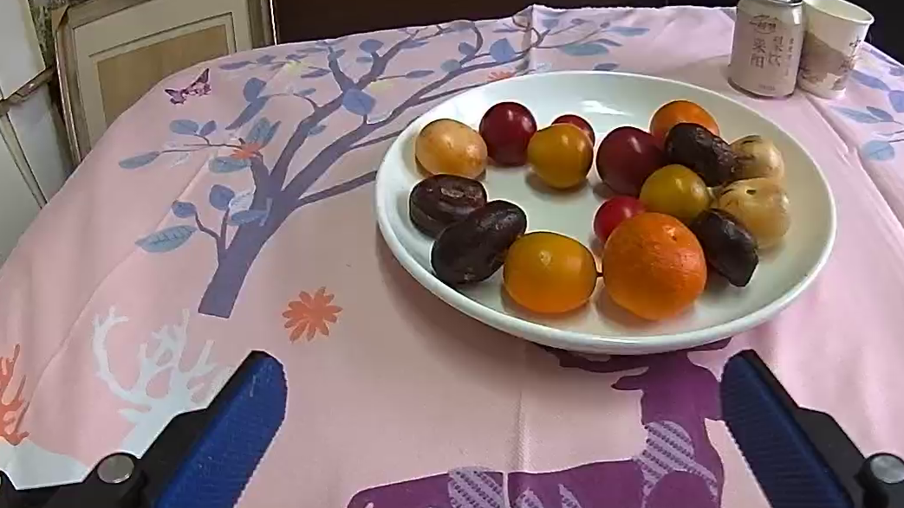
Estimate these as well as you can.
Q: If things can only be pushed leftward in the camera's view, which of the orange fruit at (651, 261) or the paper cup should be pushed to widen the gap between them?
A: The orange fruit
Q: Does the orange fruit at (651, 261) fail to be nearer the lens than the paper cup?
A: No
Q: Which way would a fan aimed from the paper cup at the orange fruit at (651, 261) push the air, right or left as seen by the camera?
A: Left
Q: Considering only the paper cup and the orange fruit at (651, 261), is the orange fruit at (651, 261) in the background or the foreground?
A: The foreground
